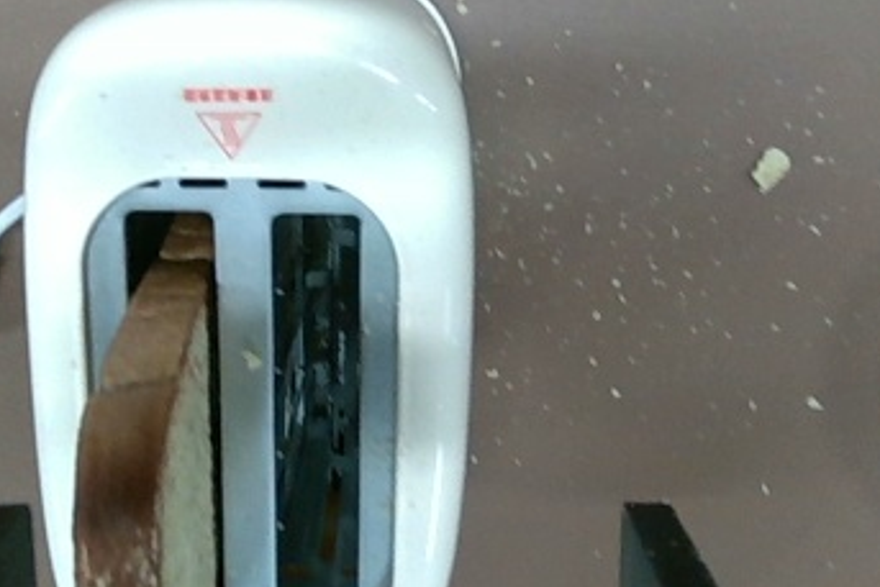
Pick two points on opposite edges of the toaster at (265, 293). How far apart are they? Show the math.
Physical size ~ 12.6 cm
Edge pixels: (26, 300), (470, 288)
Size in pixels = sqrt((470 - 26)**2 + (300 - 288)**2) = 444 px
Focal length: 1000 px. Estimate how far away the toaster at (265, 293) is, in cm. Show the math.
Distance = focal length * physical size / size in pixels = 1000 * 12.6 / 444 = 28.4 cm
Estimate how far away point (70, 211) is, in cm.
27.5
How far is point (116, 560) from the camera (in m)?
0.217
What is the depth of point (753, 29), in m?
0.425
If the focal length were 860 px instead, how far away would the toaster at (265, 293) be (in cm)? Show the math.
Distance = focal length * physical size / size in pixels = 860 * 12.6 / 444 = 24.4 cm
